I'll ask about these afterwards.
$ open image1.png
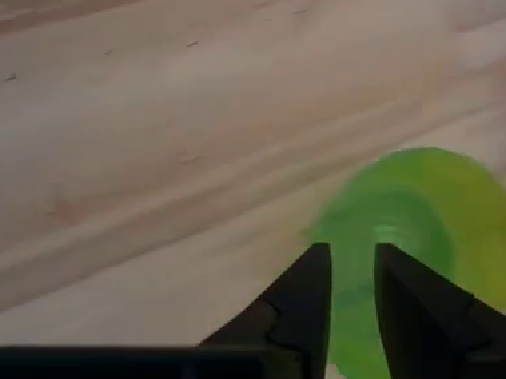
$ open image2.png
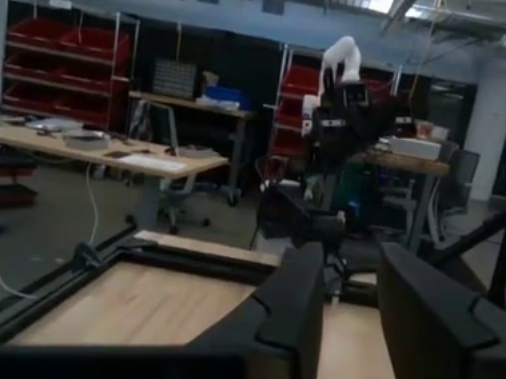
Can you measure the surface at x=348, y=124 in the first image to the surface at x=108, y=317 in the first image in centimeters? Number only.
14.8
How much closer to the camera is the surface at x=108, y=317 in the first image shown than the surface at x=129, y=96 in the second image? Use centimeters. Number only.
402.3
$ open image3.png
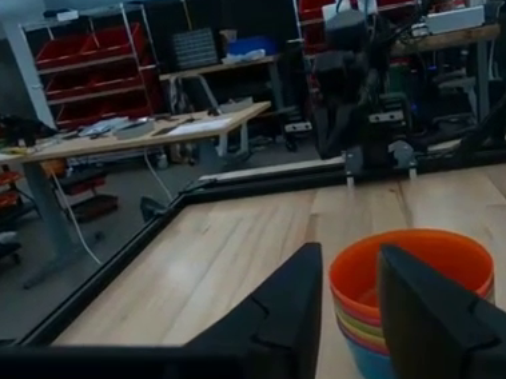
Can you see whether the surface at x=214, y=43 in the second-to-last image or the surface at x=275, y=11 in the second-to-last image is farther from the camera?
surface at x=275, y=11 in the second-to-last image
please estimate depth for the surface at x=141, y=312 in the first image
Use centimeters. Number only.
20.4
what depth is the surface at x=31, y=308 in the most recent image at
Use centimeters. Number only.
255.1
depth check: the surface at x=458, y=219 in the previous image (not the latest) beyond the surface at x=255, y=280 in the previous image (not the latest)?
Yes.
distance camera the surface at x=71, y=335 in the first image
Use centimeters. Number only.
19.8
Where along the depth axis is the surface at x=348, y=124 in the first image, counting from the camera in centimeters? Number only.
22.7
